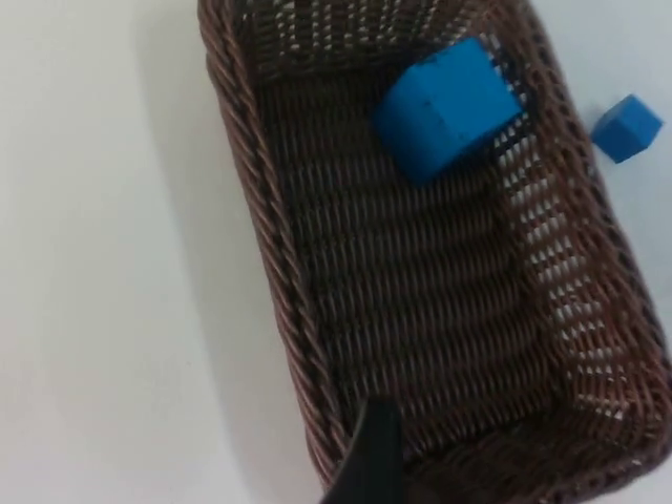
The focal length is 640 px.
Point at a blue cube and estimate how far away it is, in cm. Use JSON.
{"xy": [452, 102], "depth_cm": 34.4}
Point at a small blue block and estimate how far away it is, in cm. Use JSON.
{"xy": [626, 130], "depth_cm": 42.6}
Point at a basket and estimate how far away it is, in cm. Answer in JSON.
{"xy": [479, 298], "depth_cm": 37.7}
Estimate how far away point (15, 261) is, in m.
0.315
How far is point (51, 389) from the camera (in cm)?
30.4
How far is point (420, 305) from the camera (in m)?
0.365
